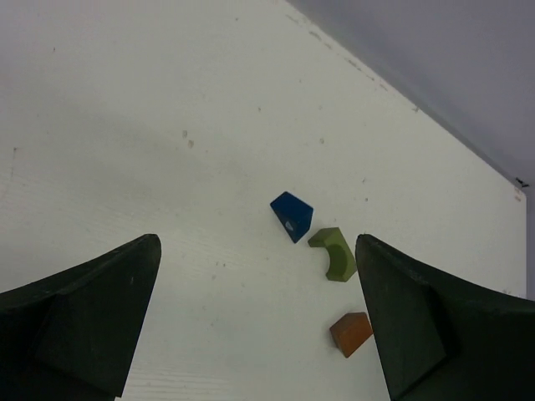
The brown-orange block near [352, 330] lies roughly 289 mm from the fingertips.
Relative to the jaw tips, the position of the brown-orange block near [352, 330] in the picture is lower.
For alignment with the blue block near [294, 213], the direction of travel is right.
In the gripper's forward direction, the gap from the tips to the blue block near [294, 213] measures 155 mm.
